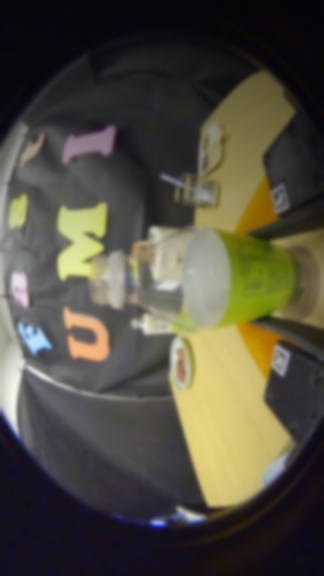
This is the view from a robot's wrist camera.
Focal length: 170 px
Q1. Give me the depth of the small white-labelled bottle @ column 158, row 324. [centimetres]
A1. 41.9 centimeters

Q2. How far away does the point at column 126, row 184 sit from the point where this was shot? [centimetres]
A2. 51.1 centimeters

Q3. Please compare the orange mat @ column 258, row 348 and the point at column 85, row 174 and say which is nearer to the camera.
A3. the orange mat @ column 258, row 348

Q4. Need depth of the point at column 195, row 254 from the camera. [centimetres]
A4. 8.4 centimeters

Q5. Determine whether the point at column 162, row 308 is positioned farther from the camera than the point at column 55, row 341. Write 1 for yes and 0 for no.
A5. 0

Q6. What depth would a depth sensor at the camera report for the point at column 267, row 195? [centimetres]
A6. 7.2 centimeters

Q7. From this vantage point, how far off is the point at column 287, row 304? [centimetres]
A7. 10.0 centimeters

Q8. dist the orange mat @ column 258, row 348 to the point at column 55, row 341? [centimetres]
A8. 105.7 centimeters

